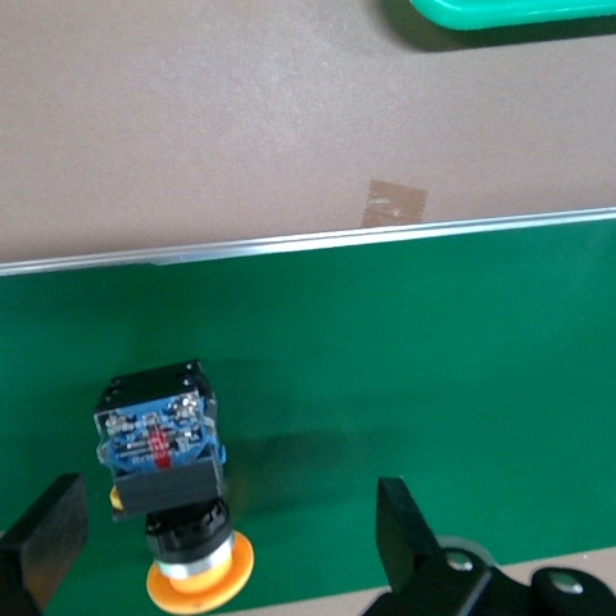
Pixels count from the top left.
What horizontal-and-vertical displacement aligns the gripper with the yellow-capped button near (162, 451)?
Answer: 2.1 cm left, 1.9 cm up
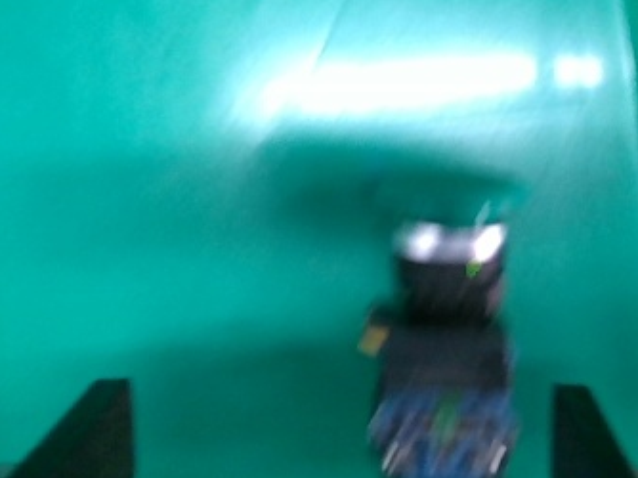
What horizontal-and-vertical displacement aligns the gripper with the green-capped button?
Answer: 2.2 cm right, 0.3 cm up
